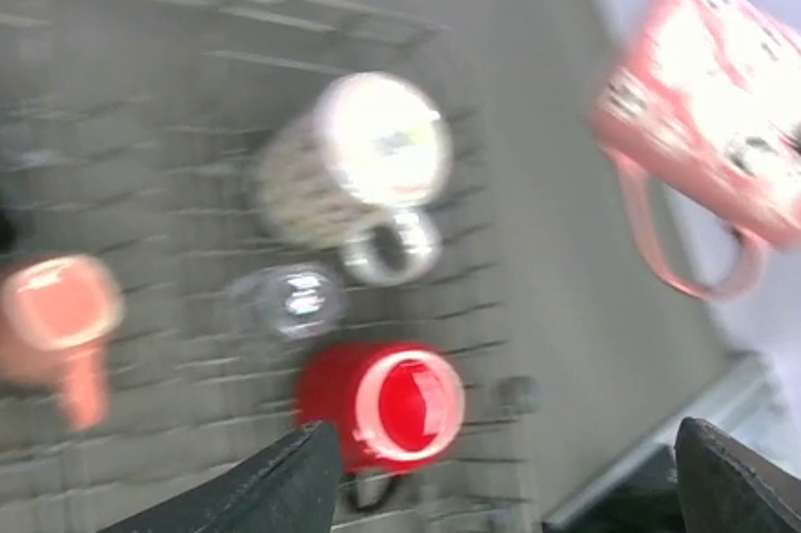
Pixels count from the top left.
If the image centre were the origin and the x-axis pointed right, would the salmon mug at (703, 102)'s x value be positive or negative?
positive
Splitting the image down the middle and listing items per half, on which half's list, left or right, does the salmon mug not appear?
left
